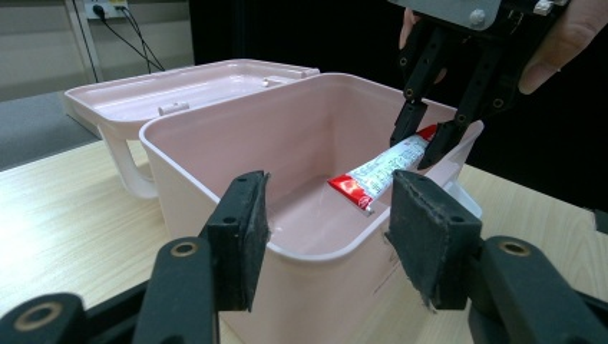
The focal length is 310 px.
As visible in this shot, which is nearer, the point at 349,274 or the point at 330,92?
the point at 349,274

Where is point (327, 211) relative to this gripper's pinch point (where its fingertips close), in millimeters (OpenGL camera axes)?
(16, -35, -225)

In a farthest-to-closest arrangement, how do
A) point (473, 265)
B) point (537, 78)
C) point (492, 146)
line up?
point (492, 146)
point (537, 78)
point (473, 265)

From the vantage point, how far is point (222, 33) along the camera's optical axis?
1336 millimetres

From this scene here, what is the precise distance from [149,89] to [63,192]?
0.141m

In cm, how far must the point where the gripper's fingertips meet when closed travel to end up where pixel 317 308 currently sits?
5.8

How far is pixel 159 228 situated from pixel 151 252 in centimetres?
3.0

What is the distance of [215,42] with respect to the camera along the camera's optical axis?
4.416 feet

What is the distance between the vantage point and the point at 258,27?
1.330 metres

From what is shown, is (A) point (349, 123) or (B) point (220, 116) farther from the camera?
(A) point (349, 123)

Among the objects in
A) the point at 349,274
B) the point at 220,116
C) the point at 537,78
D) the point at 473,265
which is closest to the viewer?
the point at 473,265

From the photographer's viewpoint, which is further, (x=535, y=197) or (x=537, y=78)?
(x=535, y=197)

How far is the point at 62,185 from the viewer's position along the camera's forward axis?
1.093ft

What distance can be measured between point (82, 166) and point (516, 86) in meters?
0.427

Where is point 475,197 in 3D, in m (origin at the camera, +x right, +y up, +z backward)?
(0.208, -0.030, -0.377)

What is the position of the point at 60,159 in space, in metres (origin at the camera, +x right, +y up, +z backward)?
(-0.292, 0.015, -0.371)

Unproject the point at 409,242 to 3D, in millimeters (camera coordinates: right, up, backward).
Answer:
(29, -20, -86)

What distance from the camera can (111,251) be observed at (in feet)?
0.878

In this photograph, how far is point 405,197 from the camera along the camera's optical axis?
0.089 m

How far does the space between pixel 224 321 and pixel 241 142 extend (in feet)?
0.461

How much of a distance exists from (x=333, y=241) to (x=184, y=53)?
1550mm

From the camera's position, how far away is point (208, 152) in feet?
0.797

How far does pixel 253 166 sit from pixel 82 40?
1.412 meters

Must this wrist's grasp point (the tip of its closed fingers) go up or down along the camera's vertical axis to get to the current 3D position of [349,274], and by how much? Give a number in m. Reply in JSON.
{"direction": "down", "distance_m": 0.038}

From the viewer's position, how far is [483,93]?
188 millimetres

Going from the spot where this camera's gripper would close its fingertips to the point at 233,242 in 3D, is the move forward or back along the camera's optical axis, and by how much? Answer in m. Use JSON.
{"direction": "back", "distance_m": 0.042}

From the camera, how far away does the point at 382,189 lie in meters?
0.187
